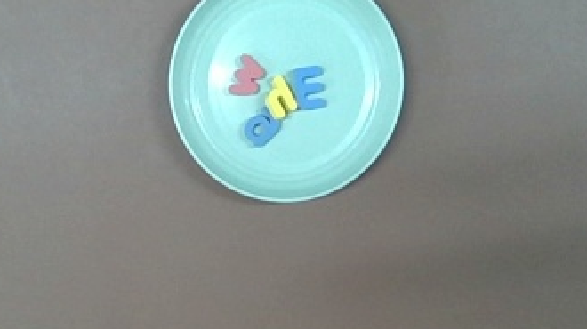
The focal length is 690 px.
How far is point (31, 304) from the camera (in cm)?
65.4
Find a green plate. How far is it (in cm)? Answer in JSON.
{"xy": [278, 143], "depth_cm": 61.4}
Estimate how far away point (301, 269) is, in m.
0.641
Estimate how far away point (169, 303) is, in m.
0.650
